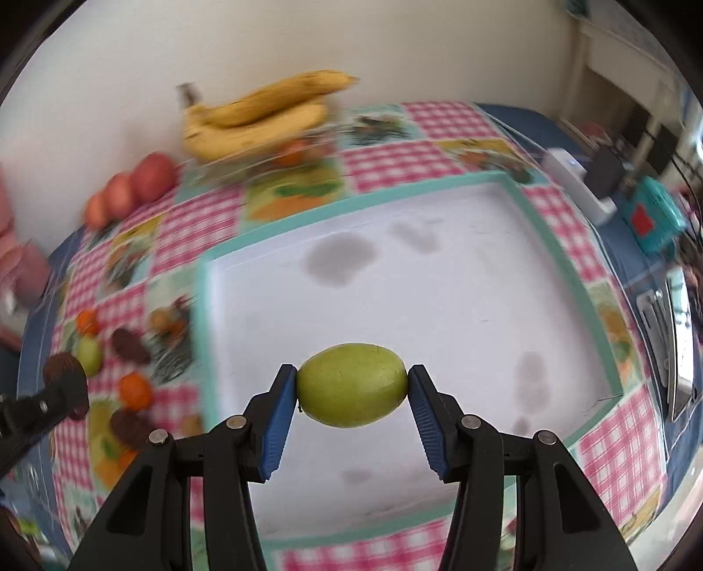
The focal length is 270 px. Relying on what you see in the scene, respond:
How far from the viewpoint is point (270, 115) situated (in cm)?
25.5

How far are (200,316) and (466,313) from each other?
199 millimetres

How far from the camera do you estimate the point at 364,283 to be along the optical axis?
8.08 inches

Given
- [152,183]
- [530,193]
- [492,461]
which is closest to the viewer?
[492,461]

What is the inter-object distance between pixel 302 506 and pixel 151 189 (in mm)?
426

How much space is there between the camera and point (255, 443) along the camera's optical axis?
2.52 inches

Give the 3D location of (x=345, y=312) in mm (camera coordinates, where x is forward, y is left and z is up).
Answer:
(198, 4, -8)

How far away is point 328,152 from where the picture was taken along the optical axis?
0.284 meters

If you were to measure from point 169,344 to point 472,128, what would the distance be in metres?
0.465

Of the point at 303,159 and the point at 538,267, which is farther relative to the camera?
the point at 303,159

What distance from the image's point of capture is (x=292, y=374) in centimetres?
10.3

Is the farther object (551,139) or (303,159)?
(551,139)

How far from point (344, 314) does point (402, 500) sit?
0.139 metres

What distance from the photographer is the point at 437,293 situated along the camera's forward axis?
0.642 ft

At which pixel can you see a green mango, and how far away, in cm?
[352,384], 9.7 cm

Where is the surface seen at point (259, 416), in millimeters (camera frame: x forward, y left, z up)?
(75, 28, -35)

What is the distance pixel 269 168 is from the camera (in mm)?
280

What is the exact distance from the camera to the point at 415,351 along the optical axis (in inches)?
7.08
